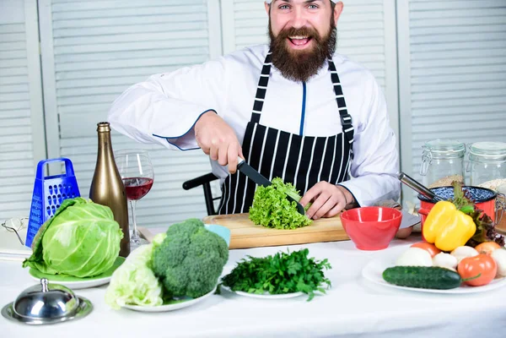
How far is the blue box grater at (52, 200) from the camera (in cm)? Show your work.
Edge pixels: (43, 159), (30, 246)
Real size ≈ 23.9 cm
Size in the image = √((43 − 30)² + (246 − 159)²) = 88 px
Focal length ≈ 690 px
Distance = focal length × real size ÷ size in the image = 690 × 23.9 ÷ 88 = 187.4 cm
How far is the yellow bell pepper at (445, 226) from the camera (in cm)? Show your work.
Edge pixels: (428, 213), (467, 242)
Real size ≈ 11.9 cm
Size in the image = √((467 − 428)² + (242 − 213)²) = 49 px
Distance = focal length × real size ÷ size in the image = 690 × 11.9 ÷ 49 = 167.6 cm
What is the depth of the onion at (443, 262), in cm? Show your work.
Edge pixels: (432, 258), (457, 264)
Real size ≈ 5.8 cm
Size in the image = √((457 − 432)² + (264 − 258)²) = 26 px
Distance = focal length × real size ÷ size in the image = 690 × 5.8 ÷ 26 = 153.9 cm
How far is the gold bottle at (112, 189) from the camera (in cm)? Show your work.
Edge pixels: (97, 124), (127, 255)
Real size ≈ 35.6 cm
Size in the image = √((127 − 97)² + (255 − 124)²) = 134 px
Distance = focal length × real size ÷ size in the image = 690 × 35.6 ÷ 134 = 183.3 cm
